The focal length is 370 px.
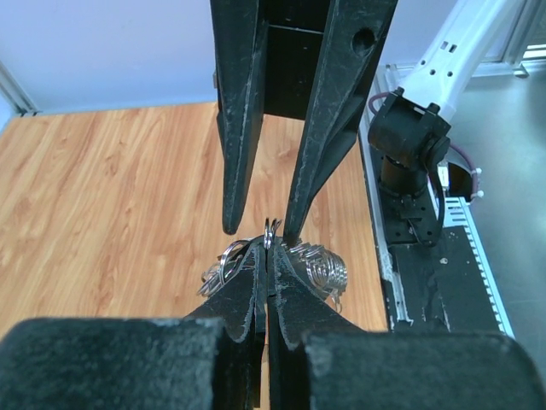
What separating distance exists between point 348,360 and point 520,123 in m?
0.708

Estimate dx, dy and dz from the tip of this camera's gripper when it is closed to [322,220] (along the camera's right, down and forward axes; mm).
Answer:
(74, 4, 378)

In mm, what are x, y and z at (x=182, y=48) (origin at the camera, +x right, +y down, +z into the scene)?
(-178, -307, 722)

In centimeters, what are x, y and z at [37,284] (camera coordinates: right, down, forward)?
(-33.4, 11.3, 51.3)

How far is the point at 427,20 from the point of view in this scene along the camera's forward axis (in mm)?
668

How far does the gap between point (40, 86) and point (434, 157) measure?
811 millimetres

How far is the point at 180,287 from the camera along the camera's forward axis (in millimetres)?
486

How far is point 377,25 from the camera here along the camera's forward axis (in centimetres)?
13.0

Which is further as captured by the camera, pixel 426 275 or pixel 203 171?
pixel 203 171

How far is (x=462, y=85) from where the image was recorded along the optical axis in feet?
1.350

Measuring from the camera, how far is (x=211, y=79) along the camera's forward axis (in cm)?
77.9

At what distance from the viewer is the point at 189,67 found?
75.3 cm

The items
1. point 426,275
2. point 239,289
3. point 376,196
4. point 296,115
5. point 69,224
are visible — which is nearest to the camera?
point 239,289

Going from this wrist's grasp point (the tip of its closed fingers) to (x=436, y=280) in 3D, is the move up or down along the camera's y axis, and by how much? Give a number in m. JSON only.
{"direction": "down", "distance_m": 0.073}

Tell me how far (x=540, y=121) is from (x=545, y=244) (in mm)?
245

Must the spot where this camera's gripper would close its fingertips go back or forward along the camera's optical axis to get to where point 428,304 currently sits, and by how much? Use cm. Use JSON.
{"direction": "forward", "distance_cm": 28.6}

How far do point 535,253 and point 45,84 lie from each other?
941 millimetres

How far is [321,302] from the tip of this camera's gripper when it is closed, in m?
0.062

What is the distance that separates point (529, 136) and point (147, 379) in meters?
0.699

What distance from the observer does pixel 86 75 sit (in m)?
0.772

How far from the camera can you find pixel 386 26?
0.133 meters

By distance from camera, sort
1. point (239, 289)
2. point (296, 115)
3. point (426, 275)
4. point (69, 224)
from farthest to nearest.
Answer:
point (69, 224) > point (426, 275) > point (296, 115) > point (239, 289)

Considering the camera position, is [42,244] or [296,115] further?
[42,244]

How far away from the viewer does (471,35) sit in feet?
1.285

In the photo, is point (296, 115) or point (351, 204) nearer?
point (296, 115)

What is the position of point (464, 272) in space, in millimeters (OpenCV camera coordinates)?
(235, 82, 452)

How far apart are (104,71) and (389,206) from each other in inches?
25.01
